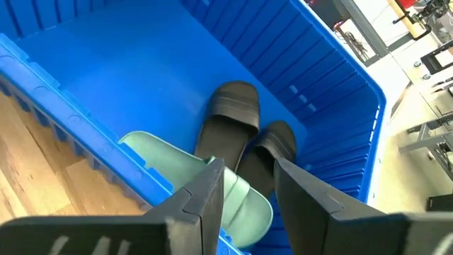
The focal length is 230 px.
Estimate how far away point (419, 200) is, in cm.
292.7
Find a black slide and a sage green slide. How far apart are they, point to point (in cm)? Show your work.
Black slide: at (230, 127), depth: about 45.3 cm
Sage green slide: at (248, 213), depth: about 35.9 cm
Difference across the image: about 13.7 cm
Depth difference = 45.3 - 35.9 = 9.4 cm
Total distance = sqrt(difference across the image^2 + depth difference^2) = sqrt(13.7^2 + 9.4^2) = 16.6 cm
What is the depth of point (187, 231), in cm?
4.5
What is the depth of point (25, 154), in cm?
31.2
